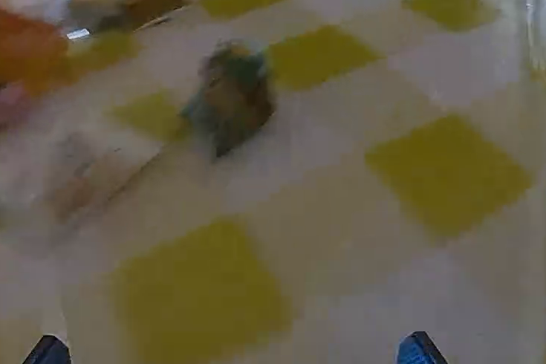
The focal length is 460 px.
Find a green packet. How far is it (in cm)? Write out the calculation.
Pixel: (234, 94)
Opposite edges: (191, 126), (267, 68)
Size in the image = sqrt((267 - 191)**2 + (126 - 68)**2) = 96 px
Real size ~ 4.2 cm
Depth = focal length * real size / size in the image = 460 * 4.2 / 96 = 20.1 cm
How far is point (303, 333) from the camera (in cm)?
14.4
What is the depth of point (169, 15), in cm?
32.1
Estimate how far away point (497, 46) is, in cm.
22.3
